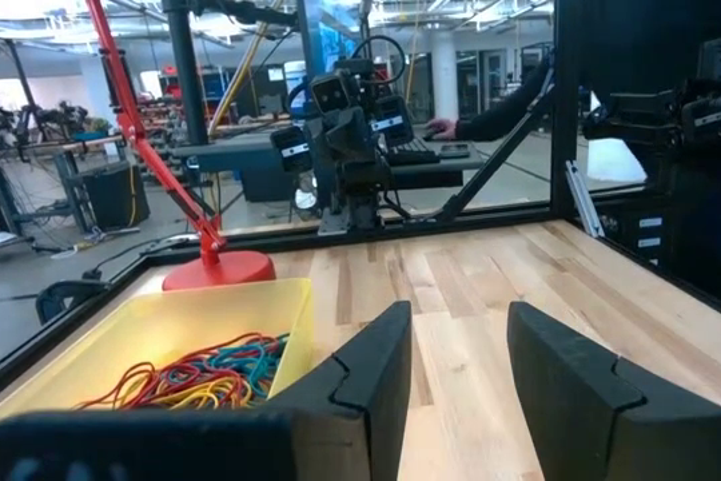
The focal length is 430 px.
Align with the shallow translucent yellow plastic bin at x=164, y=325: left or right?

left

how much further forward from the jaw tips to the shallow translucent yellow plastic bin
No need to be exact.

approx. 241mm

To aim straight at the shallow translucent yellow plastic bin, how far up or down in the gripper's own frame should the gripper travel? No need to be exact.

145mm down

